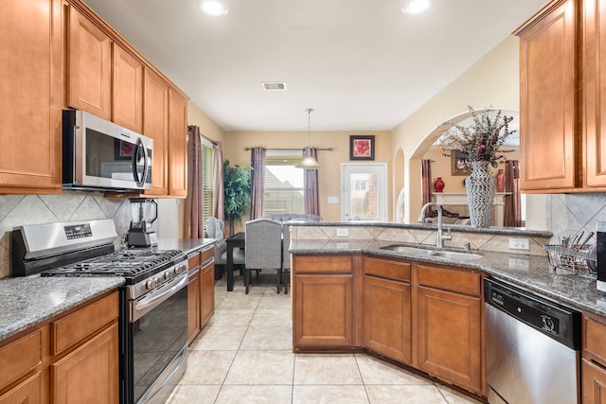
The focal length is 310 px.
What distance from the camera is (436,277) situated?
6.76 ft

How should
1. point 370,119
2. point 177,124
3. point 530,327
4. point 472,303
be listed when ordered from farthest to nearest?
point 370,119, point 177,124, point 472,303, point 530,327

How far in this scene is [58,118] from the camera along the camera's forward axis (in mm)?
1548

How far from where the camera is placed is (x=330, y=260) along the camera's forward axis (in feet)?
8.22

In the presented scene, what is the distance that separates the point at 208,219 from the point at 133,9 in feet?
10.3

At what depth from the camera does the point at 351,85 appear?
3.83m

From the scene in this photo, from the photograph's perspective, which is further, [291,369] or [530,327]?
[291,369]

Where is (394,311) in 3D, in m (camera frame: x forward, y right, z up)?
(2.29, 0.68, -0.81)

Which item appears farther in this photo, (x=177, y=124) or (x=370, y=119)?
(x=370, y=119)

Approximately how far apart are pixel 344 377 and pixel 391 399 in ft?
1.20

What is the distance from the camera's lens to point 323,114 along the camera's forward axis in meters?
5.19

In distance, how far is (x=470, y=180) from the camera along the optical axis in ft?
8.00

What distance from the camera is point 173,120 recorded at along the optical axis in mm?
2898

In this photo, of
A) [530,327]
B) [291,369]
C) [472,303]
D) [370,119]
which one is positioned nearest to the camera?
[530,327]

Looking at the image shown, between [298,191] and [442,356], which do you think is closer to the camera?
[442,356]

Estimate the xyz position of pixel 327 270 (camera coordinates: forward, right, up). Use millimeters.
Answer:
(2510, 196, -553)

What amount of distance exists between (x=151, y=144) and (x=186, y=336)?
1480 millimetres

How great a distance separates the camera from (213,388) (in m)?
2.11

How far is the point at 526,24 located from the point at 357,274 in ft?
6.57

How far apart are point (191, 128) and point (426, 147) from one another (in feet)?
11.7

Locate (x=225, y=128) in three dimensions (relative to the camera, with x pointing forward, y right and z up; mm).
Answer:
(6168, -1539, 1473)

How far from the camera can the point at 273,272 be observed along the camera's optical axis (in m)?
5.34

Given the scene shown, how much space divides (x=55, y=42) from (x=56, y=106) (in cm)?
31
